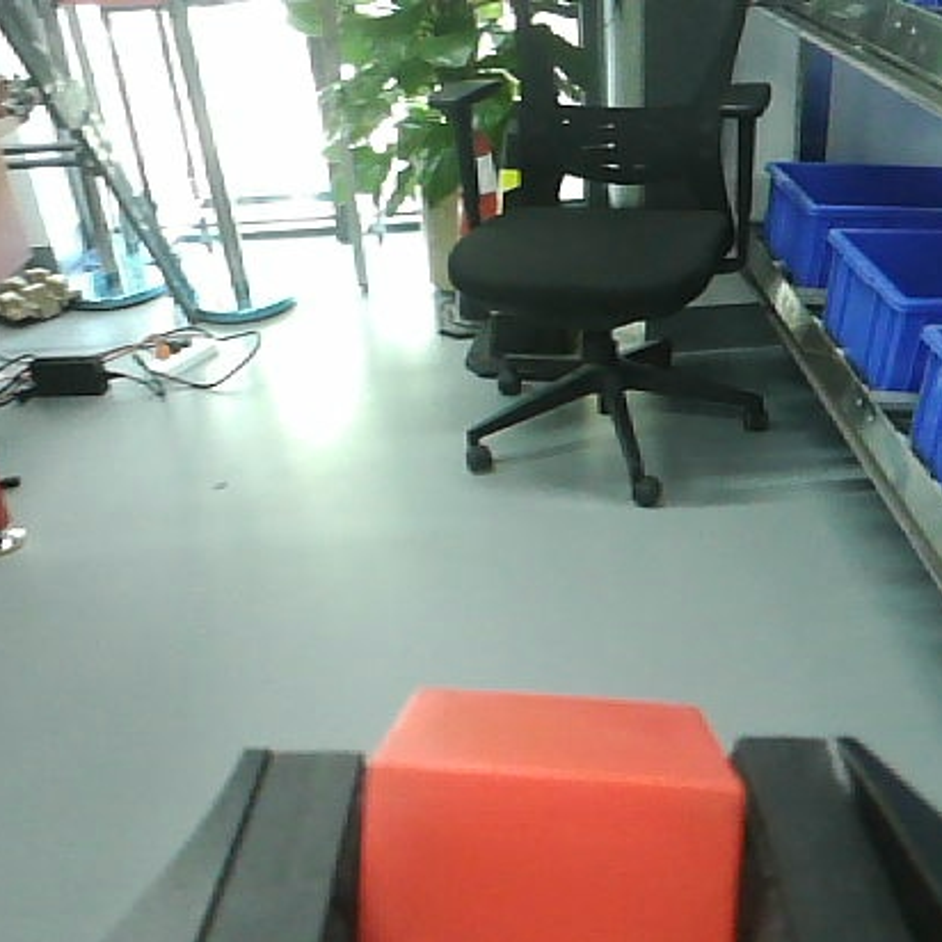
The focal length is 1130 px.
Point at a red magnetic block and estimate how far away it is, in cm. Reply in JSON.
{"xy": [552, 840], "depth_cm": 9.2}
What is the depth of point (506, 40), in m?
2.76
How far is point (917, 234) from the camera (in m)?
1.92
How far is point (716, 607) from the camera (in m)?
1.85
